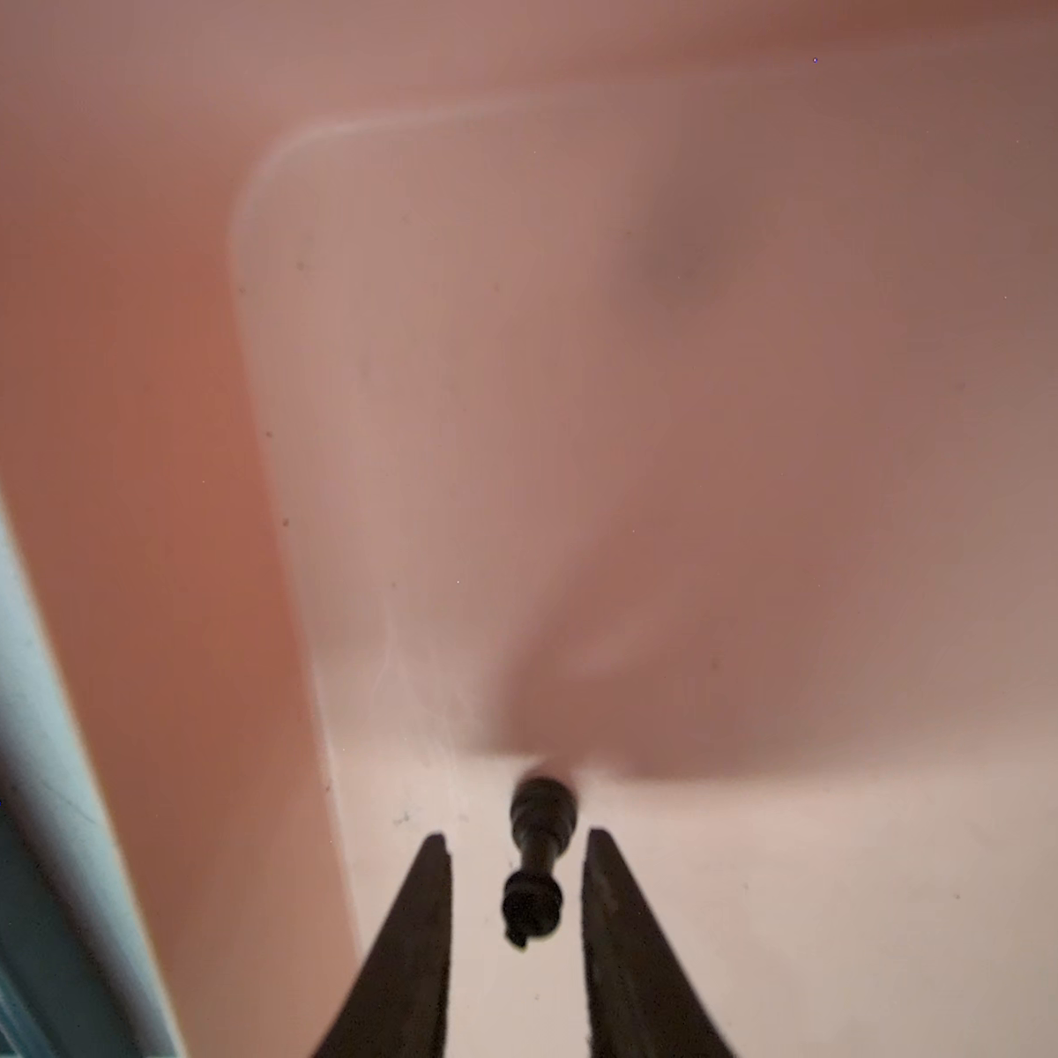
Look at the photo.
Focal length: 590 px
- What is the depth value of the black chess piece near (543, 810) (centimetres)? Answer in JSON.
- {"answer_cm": 10.7}
